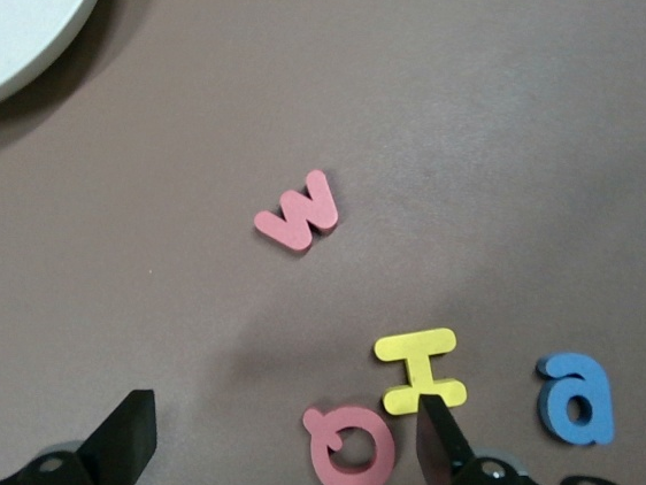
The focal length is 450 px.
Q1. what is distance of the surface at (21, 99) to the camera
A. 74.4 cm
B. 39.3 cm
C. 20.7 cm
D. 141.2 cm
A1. C

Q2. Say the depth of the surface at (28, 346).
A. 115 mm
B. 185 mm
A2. B

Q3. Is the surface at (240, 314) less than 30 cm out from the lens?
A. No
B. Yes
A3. B

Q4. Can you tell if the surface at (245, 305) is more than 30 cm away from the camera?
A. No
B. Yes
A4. A

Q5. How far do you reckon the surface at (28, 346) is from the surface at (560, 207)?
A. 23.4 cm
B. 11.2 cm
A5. A

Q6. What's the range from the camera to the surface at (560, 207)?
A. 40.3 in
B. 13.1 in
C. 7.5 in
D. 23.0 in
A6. C

